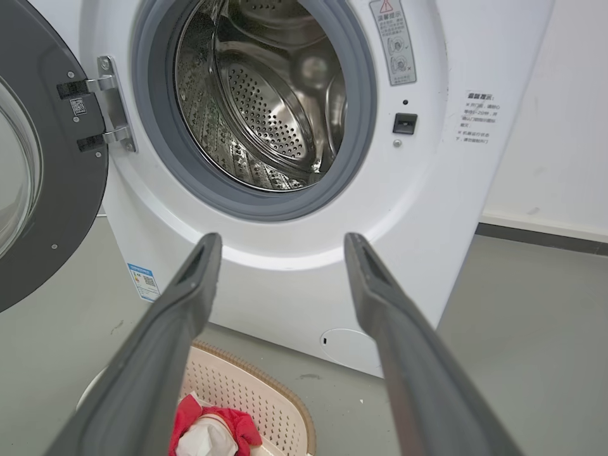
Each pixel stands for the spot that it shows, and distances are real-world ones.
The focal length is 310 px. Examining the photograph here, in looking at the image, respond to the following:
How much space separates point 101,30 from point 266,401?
22.96 inches

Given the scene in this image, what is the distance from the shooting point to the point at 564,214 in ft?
2.967

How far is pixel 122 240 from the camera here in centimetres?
60.7

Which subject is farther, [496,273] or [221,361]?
[496,273]

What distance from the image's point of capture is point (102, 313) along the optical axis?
2.373 ft

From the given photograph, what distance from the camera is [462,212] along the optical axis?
0.364 metres

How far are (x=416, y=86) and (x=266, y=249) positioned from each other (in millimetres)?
313

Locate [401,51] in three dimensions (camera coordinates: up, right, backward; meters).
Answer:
(0.174, 0.096, -0.312)

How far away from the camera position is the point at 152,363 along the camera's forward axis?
0.217ft

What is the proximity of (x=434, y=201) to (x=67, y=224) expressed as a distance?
50.3 cm

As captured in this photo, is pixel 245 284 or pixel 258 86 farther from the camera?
pixel 258 86

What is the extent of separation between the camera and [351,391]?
0.597m

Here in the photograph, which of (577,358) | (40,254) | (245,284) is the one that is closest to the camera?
(40,254)

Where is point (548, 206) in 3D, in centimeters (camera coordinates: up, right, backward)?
(5.9, 67.5, -90.6)

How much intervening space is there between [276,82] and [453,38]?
0.531 metres

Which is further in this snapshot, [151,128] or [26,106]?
[151,128]

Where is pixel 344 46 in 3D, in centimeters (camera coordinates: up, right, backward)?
(18.8, 4.2, -32.3)

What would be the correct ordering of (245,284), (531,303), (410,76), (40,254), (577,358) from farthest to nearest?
(531,303), (577,358), (245,284), (40,254), (410,76)

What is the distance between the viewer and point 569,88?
2.459 ft

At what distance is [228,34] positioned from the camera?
71.5 centimetres

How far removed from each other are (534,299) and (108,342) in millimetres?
1008

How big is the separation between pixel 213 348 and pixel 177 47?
1.503 ft

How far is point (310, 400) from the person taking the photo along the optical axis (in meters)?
0.578
